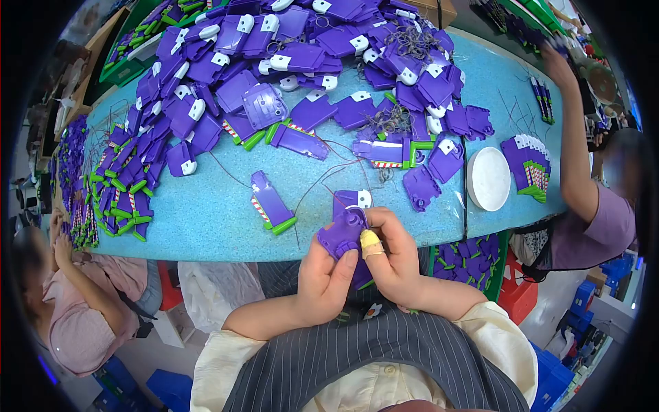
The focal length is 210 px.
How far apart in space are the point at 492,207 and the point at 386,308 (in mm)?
243

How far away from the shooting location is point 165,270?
1.993ft

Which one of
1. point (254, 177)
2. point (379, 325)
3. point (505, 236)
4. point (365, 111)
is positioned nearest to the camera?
point (379, 325)

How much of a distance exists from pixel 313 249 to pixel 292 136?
160 mm

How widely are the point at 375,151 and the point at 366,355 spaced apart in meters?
0.253

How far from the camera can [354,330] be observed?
0.206 m

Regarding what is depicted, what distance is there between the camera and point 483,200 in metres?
0.279

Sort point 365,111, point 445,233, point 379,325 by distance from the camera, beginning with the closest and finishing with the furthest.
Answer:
point 379,325, point 365,111, point 445,233

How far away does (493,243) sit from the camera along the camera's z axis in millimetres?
602

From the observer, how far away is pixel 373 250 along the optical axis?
21.1 centimetres

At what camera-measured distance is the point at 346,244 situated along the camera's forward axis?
0.221 m

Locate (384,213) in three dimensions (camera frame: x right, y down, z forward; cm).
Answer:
(5.5, 0.4, 21.4)

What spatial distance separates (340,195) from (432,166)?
15.0 centimetres

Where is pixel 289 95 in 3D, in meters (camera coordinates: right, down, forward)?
(-0.062, -0.168, 0.273)

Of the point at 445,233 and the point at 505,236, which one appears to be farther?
the point at 505,236

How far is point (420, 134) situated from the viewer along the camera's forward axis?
10.88 inches

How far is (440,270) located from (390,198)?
1.510ft

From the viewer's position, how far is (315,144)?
280mm

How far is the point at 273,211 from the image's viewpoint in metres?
0.284

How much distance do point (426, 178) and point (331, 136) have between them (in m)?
0.155

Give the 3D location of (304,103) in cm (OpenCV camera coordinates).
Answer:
(-3.9, -15.0, 27.1)
